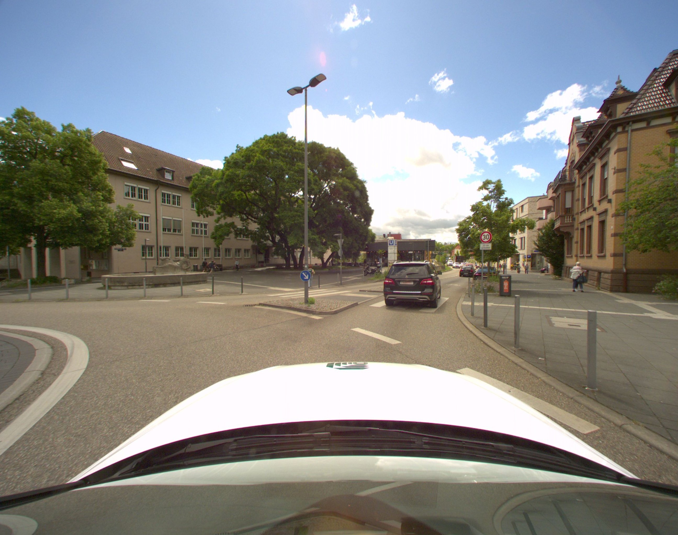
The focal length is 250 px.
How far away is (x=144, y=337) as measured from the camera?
5567 mm

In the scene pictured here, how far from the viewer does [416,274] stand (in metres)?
8.74

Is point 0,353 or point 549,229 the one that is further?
point 549,229

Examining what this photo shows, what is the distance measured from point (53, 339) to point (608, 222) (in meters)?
23.7

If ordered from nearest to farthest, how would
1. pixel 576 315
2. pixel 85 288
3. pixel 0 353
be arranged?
1. pixel 0 353
2. pixel 576 315
3. pixel 85 288

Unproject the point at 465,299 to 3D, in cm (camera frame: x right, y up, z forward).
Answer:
(543, -148, 1128)

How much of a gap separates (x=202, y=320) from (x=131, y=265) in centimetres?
3024

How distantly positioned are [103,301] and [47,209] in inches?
420

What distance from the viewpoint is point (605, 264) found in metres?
15.0

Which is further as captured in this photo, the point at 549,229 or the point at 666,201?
the point at 549,229

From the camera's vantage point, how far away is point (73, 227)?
1877cm

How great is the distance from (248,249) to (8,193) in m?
28.9

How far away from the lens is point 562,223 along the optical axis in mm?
21680

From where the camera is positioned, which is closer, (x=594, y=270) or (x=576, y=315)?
(x=576, y=315)

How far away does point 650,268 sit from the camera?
515 inches

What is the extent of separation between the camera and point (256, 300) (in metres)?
11.7

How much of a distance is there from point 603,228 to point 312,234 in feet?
75.0

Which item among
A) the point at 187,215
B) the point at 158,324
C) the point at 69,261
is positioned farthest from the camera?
the point at 187,215

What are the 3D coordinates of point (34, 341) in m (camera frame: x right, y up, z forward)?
(-6.38, -1.54, 5.23)

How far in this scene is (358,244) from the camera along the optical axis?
31.1 metres

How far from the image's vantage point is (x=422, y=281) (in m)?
8.60

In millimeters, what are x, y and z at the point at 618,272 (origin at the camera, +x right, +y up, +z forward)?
(14761, -343, 13644)

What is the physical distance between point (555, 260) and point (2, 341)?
3455 centimetres
